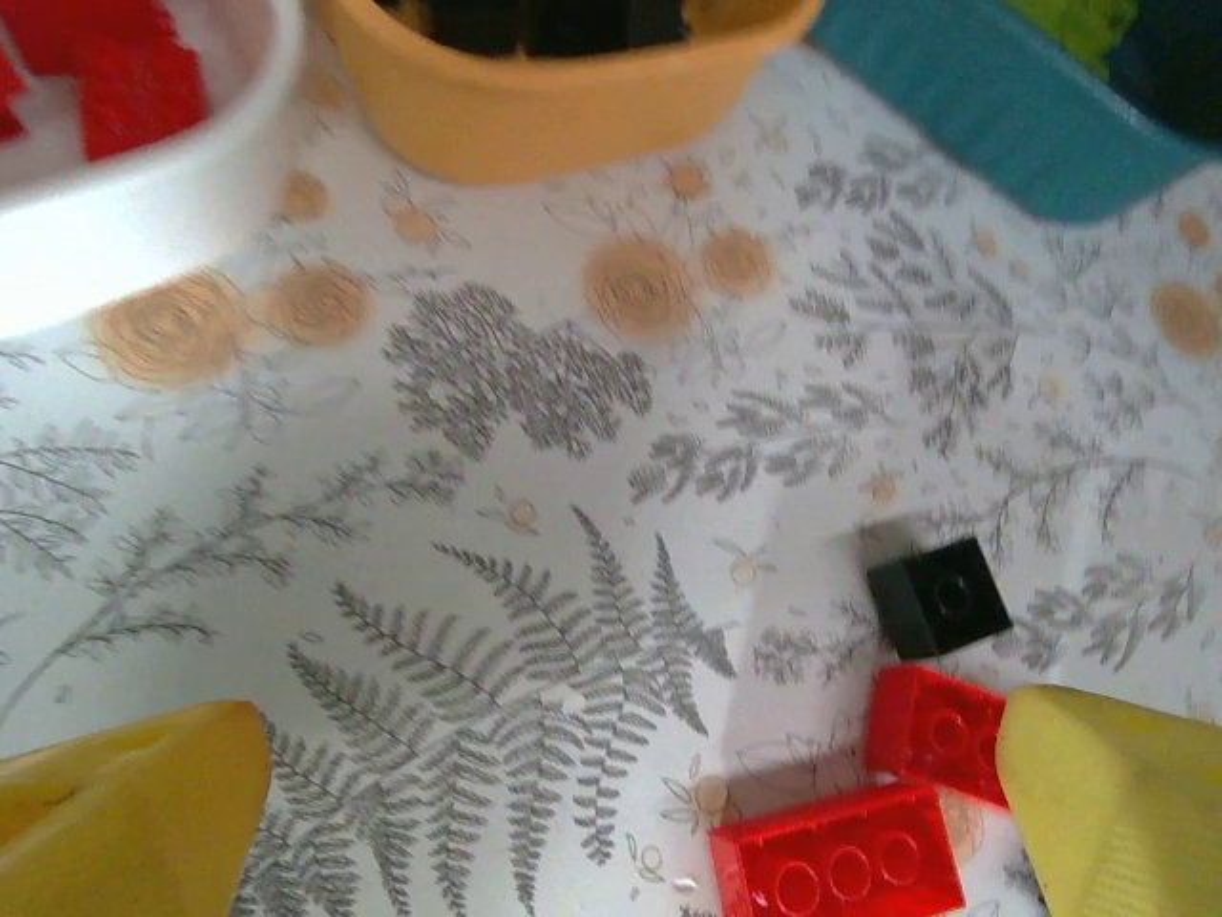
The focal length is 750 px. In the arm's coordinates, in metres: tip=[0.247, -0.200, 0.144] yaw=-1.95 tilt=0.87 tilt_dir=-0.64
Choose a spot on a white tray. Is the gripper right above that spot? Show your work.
White tray: pixel (90, 234)
Where the gripper would land: (500, 744)
Error right in the picture ≈ -0.106 m
Error up in the picture ≈ 0.110 m
Picture right, in the arm's axes = (cos(yaw), sin(yaw)) = (cos(-1.95), sin(-1.95)) = (-0.370, -0.929)
Picture up, in the arm's axes = (-sin(yaw), cos(yaw)) = (0.929, -0.370)
Move = error right × picture right + error up × picture up = -0.106 × (-0.370, -0.929) + 0.110 × (0.929, -0.370) = (0.141, 0.058) m
Target = tip + move = (0.247, -0.200) + (0.141, 0.058) = (0.388, -0.142) m
Length of the move = √(0.141² + 0.058²) = 0.152 m
Lined up (within 0.02 m)? 0.152 ≥ 0.02, so no
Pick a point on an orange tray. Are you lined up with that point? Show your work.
Orange tray: pixel (472, 119)
Where the gripper would land: (500, 744)
Error right in the picture ≈ -0.023 m
Error up in the picture ≈ 0.168 m
Picture right, in the arm's axes = (cos(yaw), sin(yaw)) = (cos(-1.95), sin(-1.95)) = (-0.370, -0.929)
Picture up, in the arm's axes = (-sin(yaw), cos(yaw)) = (0.929, -0.370)
Move = error right × picture right + error up × picture up = -0.023 × (-0.370, -0.929) + 0.168 × (0.929, -0.370) = (0.165, -0.041) m
Target = tip + move = (0.247, -0.200) + (0.165, -0.041) = (0.412, -0.241) m
Length of the move = √(0.165² + (-0.041)²) = 0.170 m
Lined up (within 0.02 m)? 0.170 ≥ 0.02, so no
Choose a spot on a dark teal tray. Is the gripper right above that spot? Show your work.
Dark teal tray: pixel (1012, 106)
Where the gripper would land: (500, 744)
Error right in the picture ≈ 0.179 m
Error up in the picture ≈ 0.226 m
Picture right, in the arm's axes = (cos(yaw), sin(yaw)) = (cos(-1.95), sin(-1.95)) = (-0.370, -0.929)
Picture up, in the arm's axes = (-sin(yaw), cos(yaw)) = (0.929, -0.370)
Move = error right × picture right + error up × picture up = 0.179 × (-0.370, -0.929) + 0.226 × (0.929, -0.370) = (0.144, -0.250) m
Target = tip + move = (0.247, -0.200) + (0.144, -0.250) = (0.391, -0.450) m
Length of the move = √(0.144² + (-0.250)²) = 0.289 m
Lined up (within 0.02 m)? 0.289 ≥ 0.02, so no
